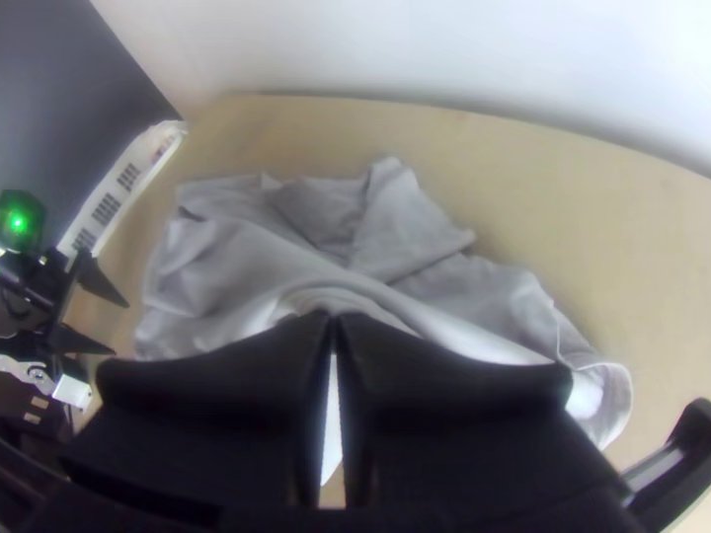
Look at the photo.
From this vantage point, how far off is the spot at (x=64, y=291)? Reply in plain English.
The camera is separated from the spot at (x=64, y=291) by 30.7 cm.

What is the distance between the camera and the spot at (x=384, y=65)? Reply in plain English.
The estimated depth of the spot at (x=384, y=65) from the camera is 54.4 cm.

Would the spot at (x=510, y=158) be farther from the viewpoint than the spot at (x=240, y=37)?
No

